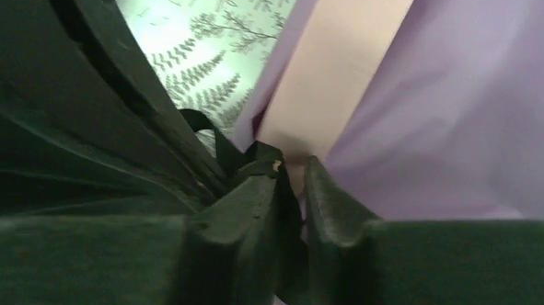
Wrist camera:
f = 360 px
Left or right of the gripper: the lilac-purple paper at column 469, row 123?
Confirmed: right.
The lilac-purple paper: how far in front of the fingers, along the direction the hand points?
Roughly 1.4 cm.
